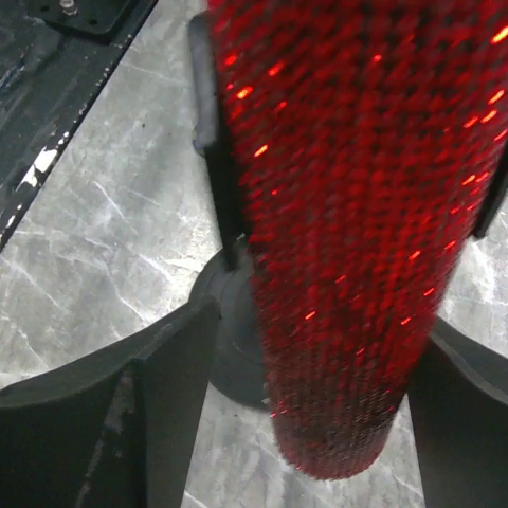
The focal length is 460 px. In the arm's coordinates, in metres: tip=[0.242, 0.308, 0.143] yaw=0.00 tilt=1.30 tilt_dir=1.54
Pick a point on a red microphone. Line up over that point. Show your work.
Red microphone: at (372, 90)
Spot straight below the gripper: (304, 309)
Error right in the picture ≈ 0.001 m
Error up in the picture ≈ -0.007 m (as if seen from straight overhead; perspective puts the point's pixel above the landing spot)
Picture right, in the arm's axes = (cos(yaw), sin(yaw)) = (cos(0.00), sin(0.00)) = (1.000, 0.000)
Picture up, in the arm's axes = (-sin(yaw), cos(yaw)) = (0.000, 1.000)
Move = error right · picture right + error up · picture up = 0.001 · (1.000, 0.000) + (-0.007) · (0.000, 1.000) = (0.001, -0.007) m
Goal = tip + move = (0.242, 0.308) + (0.001, -0.007) = (0.243, 0.301) m
Distance to move = √(0.001² + (-0.007)²) = 0.007 m
Lined up before the move (within 0.02 m)? 0.007 < 0.02, so yes
